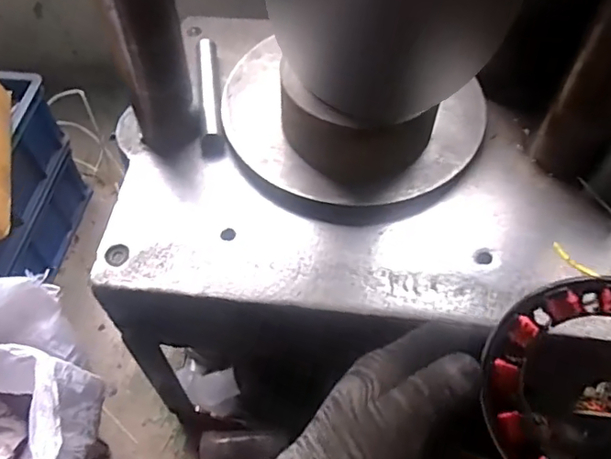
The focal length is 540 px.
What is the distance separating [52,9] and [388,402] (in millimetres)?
1139

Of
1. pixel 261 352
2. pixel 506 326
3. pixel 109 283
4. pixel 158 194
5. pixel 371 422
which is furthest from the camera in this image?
pixel 261 352

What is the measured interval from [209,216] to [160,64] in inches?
5.84

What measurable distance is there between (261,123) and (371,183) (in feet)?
0.418

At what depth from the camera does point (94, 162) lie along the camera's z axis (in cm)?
108.5

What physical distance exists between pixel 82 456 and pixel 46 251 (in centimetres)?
44.0

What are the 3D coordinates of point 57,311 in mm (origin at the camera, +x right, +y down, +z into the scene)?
(-285, 93, 612)

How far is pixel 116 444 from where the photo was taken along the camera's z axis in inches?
32.85

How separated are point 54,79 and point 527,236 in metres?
1.110

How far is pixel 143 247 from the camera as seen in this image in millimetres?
487

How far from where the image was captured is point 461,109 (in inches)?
21.60

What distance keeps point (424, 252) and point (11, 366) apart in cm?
42.2

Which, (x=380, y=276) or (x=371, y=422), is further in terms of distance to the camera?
(x=380, y=276)

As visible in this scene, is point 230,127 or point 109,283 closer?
point 109,283

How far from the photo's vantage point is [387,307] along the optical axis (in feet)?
1.517

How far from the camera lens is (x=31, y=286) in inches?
22.83

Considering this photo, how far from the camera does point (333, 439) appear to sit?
274 mm

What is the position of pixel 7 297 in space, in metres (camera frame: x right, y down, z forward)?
(-0.319, 0.072, 0.566)

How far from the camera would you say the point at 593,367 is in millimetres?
558

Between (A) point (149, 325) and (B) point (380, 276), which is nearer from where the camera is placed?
(B) point (380, 276)

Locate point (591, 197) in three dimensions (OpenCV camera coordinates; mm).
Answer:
(261, -31, 522)

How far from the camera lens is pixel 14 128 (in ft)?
2.557

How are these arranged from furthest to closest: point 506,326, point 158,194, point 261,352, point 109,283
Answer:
point 261,352 > point 158,194 > point 109,283 > point 506,326
